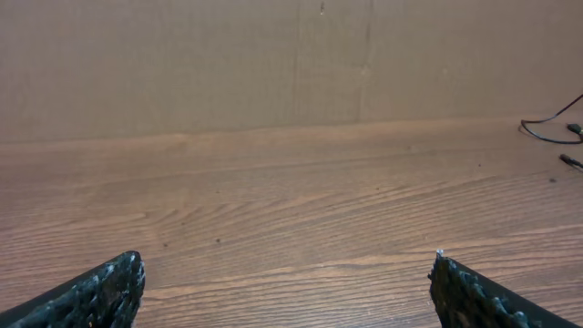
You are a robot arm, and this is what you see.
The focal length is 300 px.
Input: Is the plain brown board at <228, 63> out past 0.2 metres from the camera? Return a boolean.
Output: true
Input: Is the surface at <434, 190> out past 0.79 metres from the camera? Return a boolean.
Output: false
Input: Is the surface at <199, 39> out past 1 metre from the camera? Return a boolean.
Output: false
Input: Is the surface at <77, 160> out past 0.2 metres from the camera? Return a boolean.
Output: true
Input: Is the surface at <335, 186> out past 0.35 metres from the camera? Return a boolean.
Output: true
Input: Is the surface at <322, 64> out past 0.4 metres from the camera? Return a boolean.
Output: true
